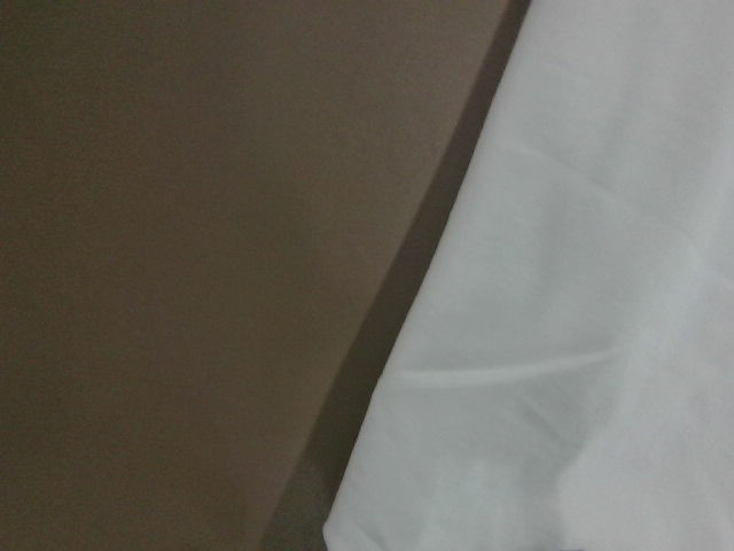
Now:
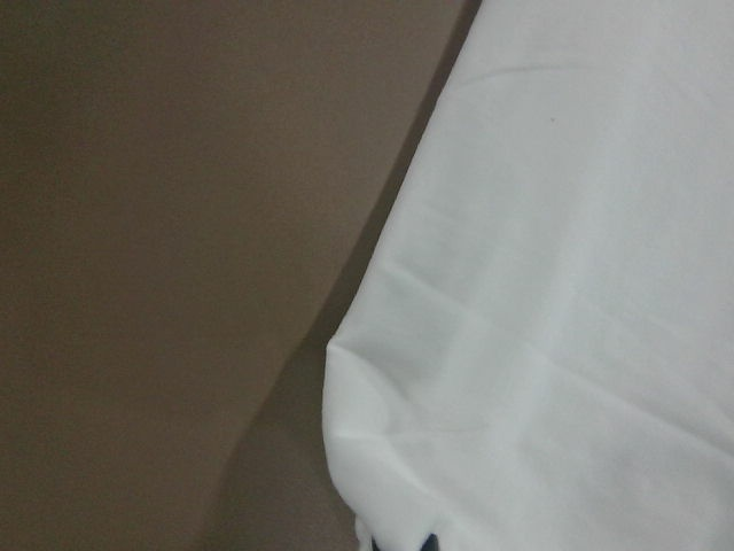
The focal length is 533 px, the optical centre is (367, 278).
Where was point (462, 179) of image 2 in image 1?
[584, 40]
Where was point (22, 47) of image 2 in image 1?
out of view
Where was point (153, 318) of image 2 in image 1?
[214, 217]
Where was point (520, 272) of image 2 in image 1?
[654, 157]
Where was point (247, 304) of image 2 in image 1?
[326, 199]
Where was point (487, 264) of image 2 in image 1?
[615, 147]
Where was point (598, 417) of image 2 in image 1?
out of view
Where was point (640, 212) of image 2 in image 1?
out of view
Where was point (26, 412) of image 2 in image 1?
[69, 333]
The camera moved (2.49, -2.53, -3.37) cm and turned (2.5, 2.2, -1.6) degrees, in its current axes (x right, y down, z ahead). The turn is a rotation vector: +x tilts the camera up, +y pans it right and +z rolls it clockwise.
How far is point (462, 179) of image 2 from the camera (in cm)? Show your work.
In image 1: (584, 40)
Lens distortion: small
Corrected for the turn = (584, 40) rotated by (-2.5, -2.2, 1.6) degrees = (563, 76)
Parallax in y = 76 - 179 = -103 px
Pixels from centre = 76 - 278 = -202 px
Depth = (focal length * move down - pixels from centre * move ahead) / parallax = (533 * (-2.53) - (-202) * (-3.37)) / (-103) = (-1348.49 - 680.74) / (-103) = -2029.23 / (-103) = 19.7 cm
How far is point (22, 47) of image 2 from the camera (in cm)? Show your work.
In image 1: out of view, so can't triangulate
Depth ~ 17.2 cm
